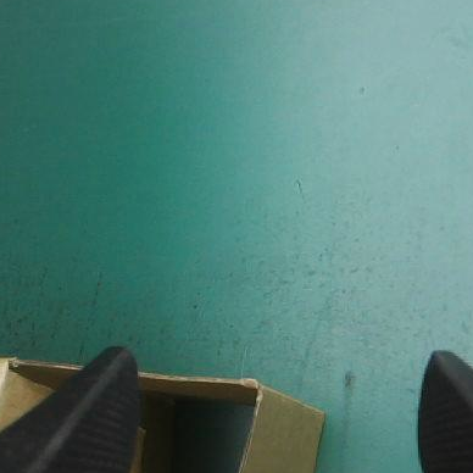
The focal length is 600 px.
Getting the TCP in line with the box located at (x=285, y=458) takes 0.6 centimetres right and 15.2 centimetres down.
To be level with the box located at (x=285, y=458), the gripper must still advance 15.5 centimetres.
